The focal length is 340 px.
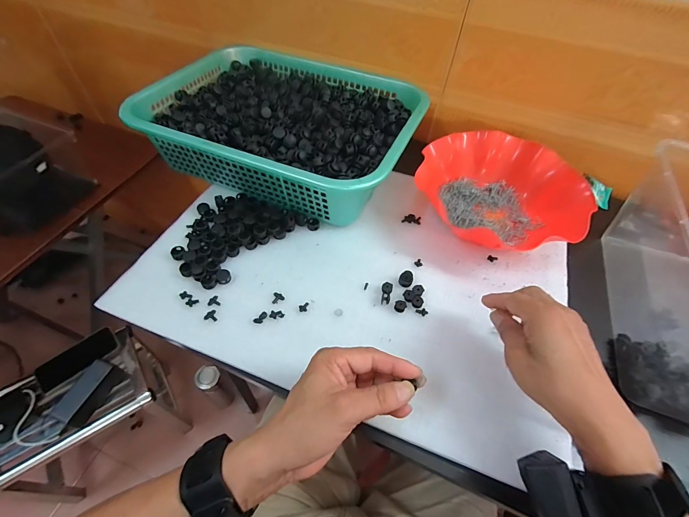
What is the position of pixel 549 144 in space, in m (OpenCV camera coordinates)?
(0.343, -0.190, 0.568)

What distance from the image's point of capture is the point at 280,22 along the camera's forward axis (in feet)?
1.911

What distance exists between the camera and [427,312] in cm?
40.3

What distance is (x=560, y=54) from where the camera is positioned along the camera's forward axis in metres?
0.485

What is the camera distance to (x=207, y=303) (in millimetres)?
398

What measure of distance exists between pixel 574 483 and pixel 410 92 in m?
0.530

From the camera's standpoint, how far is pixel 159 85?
0.527 meters

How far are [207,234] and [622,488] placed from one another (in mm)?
474

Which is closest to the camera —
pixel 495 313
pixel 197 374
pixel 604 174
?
pixel 495 313

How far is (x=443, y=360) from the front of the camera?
0.374 m

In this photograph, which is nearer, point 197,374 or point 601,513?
point 601,513

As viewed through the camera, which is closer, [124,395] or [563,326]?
[563,326]

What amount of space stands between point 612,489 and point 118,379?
0.874 metres

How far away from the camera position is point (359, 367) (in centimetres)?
29.2

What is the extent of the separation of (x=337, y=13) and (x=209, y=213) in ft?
1.225

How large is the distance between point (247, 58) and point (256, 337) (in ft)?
1.698

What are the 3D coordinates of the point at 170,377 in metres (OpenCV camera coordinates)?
(-0.535, 0.366, 1.044)

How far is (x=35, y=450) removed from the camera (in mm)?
698

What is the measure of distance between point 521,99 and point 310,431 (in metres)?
0.575

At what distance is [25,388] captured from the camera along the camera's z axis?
747 mm

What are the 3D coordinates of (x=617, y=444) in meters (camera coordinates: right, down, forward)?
(0.196, 0.133, 0.244)

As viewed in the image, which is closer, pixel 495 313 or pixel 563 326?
pixel 563 326

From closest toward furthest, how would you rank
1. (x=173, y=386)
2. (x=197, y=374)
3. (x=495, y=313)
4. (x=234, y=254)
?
(x=495, y=313) → (x=234, y=254) → (x=197, y=374) → (x=173, y=386)
